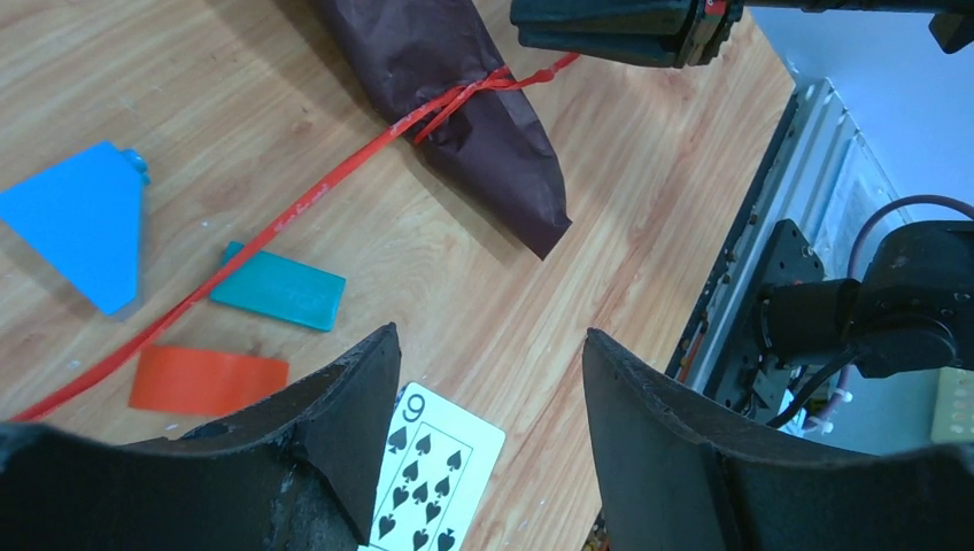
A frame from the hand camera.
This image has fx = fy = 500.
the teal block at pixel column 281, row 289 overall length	1.7 in
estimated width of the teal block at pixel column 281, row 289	1.0 in
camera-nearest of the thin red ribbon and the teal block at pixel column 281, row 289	The teal block
